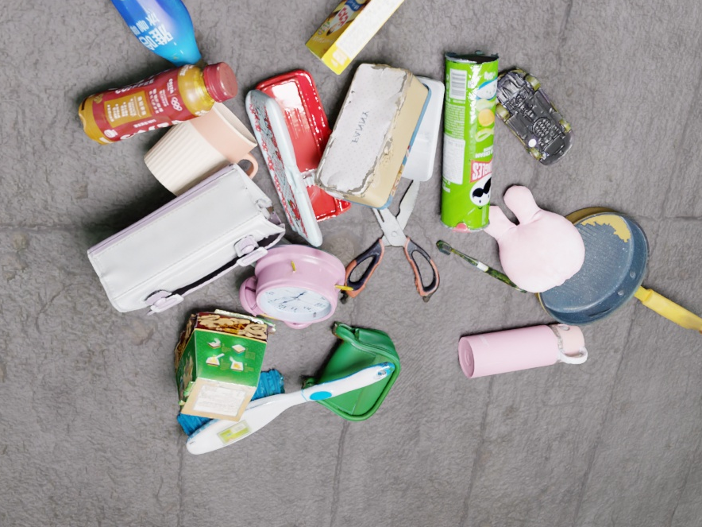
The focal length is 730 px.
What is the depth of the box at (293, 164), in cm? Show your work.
Edges: (261, 82), (320, 246)
Physical span across the view ≈ 21.5 cm
Span in the image = √((320 - 261)² + (246 - 82)²) = 174 px
Distance from the camera = focal length × physical span / span in the image = 730 × 21.5 / 174 = 90.2 cm
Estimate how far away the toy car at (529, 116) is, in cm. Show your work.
Edges: (499, 74), (563, 154)
Physical span across the view ≈ 14.2 cm
Span in the image = √((563 - 499)² + (154 - 74)²) = 102 px
Distance from the camera = focal length × physical span / span in the image = 730 × 14.2 / 102 = 101.6 cm
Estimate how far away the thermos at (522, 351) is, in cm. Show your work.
Edges: (458, 357), (585, 341)
Physical span across the view ≈ 20.2 cm
Span in the image = √((585 - 458)² + (357 - 341)²) = 128 px
Distance from the camera = focal length × physical span / span in the image = 730 × 20.2 / 128 = 115.2 cm
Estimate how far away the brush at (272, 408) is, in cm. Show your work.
Edges: (186, 448), (384, 363)
Physical span across the view ≈ 30.4 cm
Span in the image = √((384 - 186)² + (448 - 363)²) = 215 px
Distance from the camera = focal length × physical span / span in the image = 730 × 30.4 / 215 = 103.2 cm
